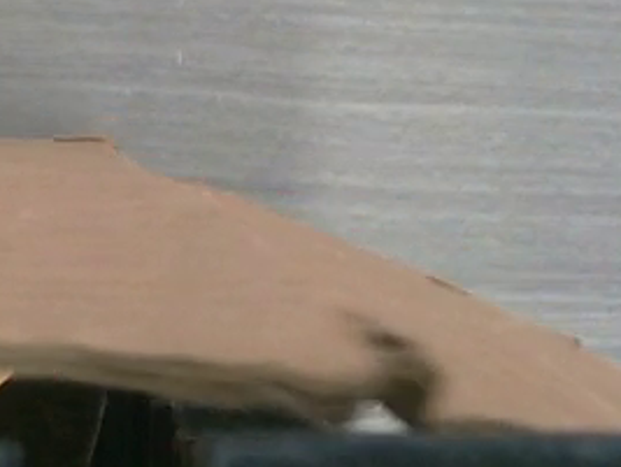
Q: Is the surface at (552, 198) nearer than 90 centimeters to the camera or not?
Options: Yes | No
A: Yes
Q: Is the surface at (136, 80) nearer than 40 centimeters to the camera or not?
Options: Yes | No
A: Yes
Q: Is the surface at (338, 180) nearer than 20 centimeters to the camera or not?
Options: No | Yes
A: No
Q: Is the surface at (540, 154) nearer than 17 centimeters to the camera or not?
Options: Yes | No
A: No
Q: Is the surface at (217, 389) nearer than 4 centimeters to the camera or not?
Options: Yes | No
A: No
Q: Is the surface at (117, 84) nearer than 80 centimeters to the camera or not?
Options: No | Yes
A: Yes
